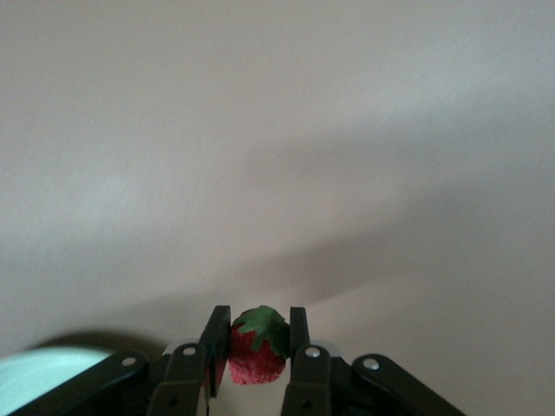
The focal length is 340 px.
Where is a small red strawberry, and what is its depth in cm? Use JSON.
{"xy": [257, 355], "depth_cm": 14.4}
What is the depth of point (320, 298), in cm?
24.2
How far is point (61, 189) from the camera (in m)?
0.224
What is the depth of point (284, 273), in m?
0.238
